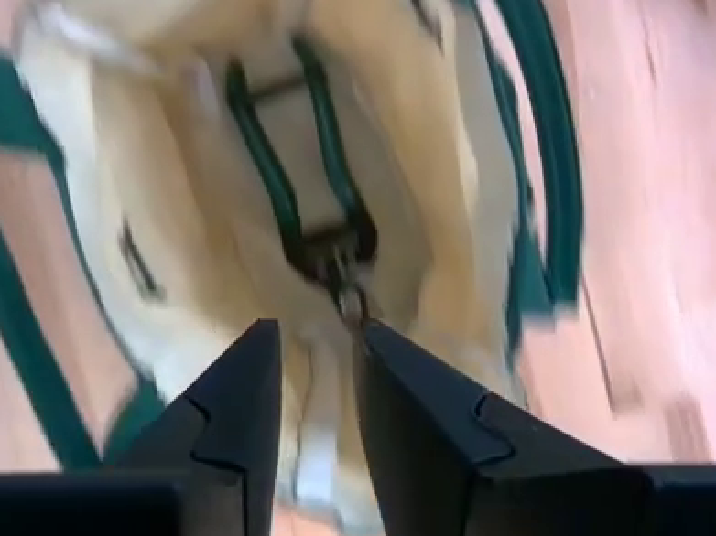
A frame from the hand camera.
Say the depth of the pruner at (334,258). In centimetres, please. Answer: 30.6 centimetres.
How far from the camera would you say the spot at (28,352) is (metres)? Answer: 0.178 metres.
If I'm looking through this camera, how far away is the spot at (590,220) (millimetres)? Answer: 319 millimetres.
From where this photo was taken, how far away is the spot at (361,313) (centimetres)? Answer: 31.0 centimetres.
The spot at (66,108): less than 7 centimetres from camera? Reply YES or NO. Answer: NO.
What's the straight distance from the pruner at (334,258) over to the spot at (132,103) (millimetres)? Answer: 130 millimetres.
